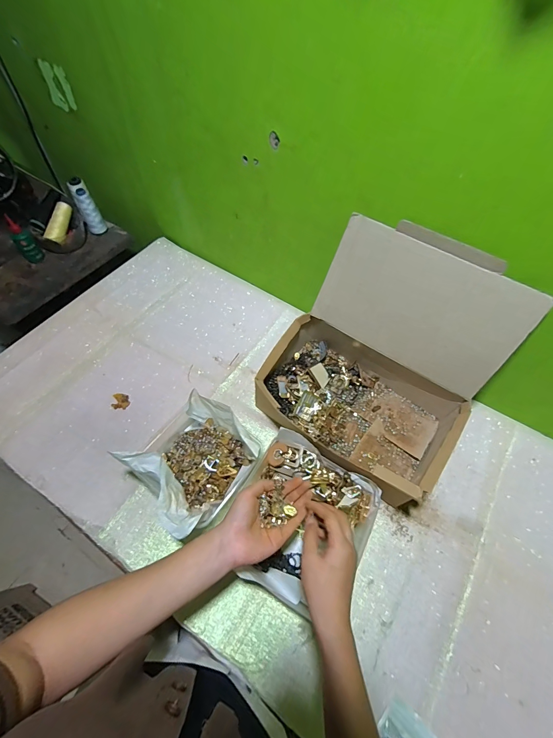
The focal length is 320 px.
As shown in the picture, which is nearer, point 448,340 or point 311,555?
point 311,555

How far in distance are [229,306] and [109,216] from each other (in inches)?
18.99

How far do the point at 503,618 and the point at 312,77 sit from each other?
803 mm

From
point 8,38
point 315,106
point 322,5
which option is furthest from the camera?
point 8,38

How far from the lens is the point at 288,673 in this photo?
0.43 m

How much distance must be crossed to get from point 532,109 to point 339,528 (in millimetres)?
488

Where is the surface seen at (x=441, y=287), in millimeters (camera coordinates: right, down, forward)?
(253, -126, 491)

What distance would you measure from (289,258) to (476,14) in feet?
1.32

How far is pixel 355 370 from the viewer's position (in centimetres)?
63.7

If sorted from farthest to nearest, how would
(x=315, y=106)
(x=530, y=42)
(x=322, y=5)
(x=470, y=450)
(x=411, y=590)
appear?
(x=470, y=450)
(x=411, y=590)
(x=315, y=106)
(x=322, y=5)
(x=530, y=42)

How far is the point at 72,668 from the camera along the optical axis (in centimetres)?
28.3

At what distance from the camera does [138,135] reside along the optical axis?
66.7cm

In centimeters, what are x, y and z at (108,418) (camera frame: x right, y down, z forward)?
(-32.3, 9.5, 61.2)

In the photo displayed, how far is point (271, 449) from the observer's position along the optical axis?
528 millimetres

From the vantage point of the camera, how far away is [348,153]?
1.500 feet

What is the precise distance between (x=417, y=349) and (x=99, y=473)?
594 millimetres

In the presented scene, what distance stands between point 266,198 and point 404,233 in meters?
0.27

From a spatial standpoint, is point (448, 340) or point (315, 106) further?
point (448, 340)

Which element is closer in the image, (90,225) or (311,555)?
(311,555)

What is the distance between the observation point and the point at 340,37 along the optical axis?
375 mm

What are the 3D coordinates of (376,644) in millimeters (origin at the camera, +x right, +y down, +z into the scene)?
(142, 390, 452)

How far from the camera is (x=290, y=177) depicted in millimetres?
537

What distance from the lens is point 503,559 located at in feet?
1.67
